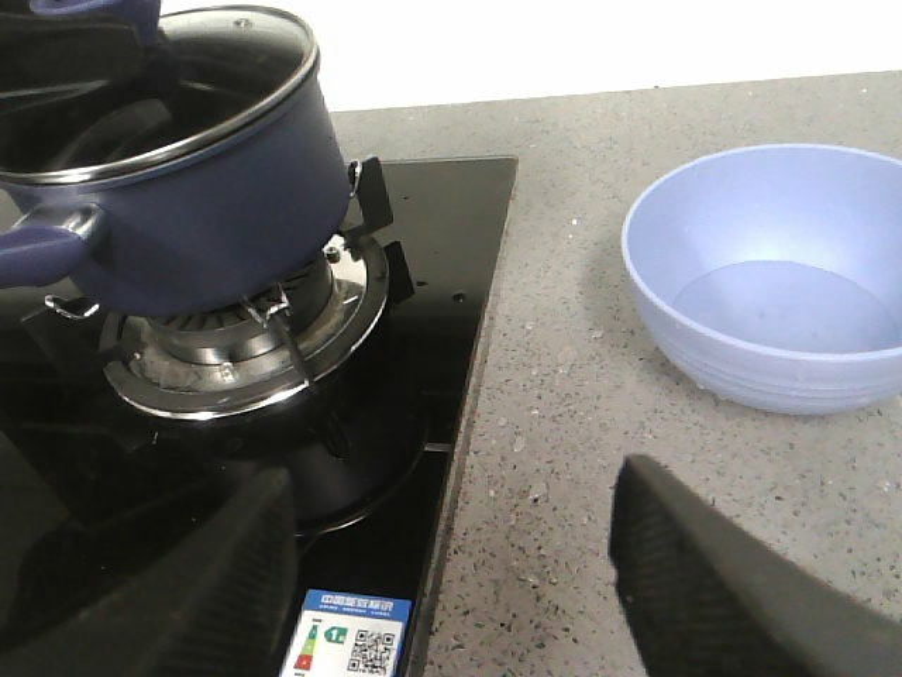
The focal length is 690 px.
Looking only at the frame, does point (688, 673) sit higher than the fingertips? no
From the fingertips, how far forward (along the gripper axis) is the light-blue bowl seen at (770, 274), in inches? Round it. 10
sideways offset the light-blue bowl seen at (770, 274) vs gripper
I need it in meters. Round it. right 0.17
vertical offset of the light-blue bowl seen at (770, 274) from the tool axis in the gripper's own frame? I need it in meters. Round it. down 0.04
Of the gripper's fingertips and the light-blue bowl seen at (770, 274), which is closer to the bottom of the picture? the gripper's fingertips
